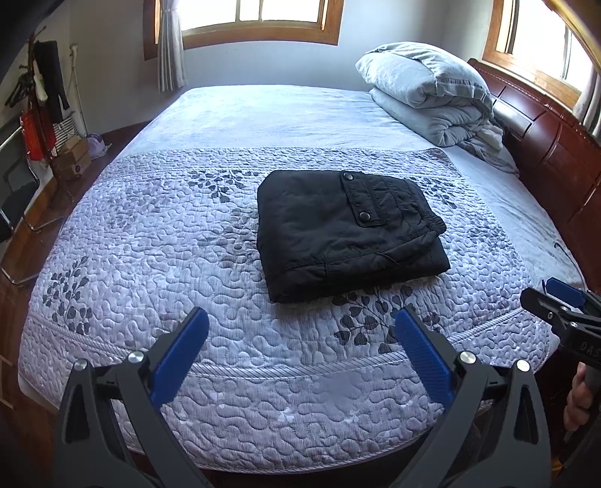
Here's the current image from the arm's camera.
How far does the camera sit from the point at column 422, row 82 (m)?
approximately 0.722 m
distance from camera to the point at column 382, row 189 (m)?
approximately 0.399 m
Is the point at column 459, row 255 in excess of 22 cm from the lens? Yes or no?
yes
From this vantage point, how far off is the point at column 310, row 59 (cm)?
approximately 149.2 cm
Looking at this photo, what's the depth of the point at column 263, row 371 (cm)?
approximately 27.3 cm
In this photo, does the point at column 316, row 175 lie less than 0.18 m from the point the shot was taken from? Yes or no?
no
